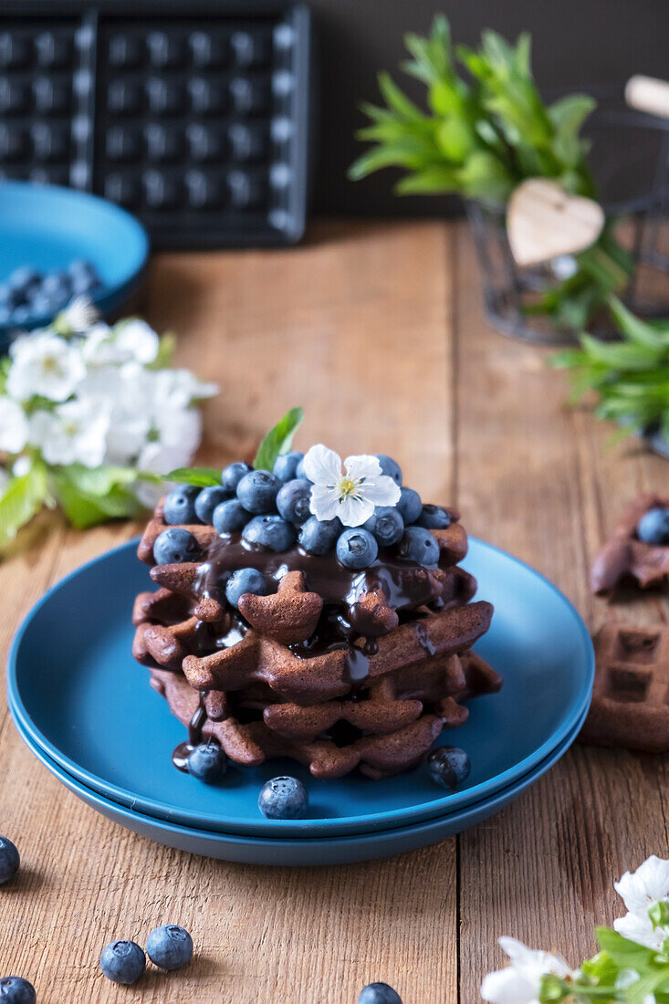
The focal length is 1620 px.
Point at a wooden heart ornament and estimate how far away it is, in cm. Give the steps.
Position in the image: (549, 222)
Opposite edges: (506, 223), (604, 220)
Span in pixels = √((604 - 506)² + (223 - 220)²) = 98 px
Actual span ≈ 5.0 cm
Depth = focal length · actual span / span in pixels = 1620 · 5.0 / 98 = 82.7 cm
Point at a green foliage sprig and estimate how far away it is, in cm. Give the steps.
Position in the image: (490, 146)
Opposite edges: (406, 37), (622, 287)
Span in pixels = √((622 - 406)² + (287 - 37)²) = 330 px
Actual span ≈ 17.8 cm
Depth = focal length · actual span / span in pixels = 1620 · 17.8 / 330 = 87.4 cm
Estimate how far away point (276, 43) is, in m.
1.016
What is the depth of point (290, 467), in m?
0.547
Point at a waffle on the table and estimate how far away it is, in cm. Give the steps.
Position in the image: (308, 676)
Opposite edges: (133, 646), (498, 676)
Span in pixels = √((498 - 133)² + (676 - 646)²) = 366 px
Actual span ≈ 11.9 cm
Depth = focal length · actual span / span in pixels = 1620 · 11.9 / 366 = 52.7 cm
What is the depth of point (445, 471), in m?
0.776
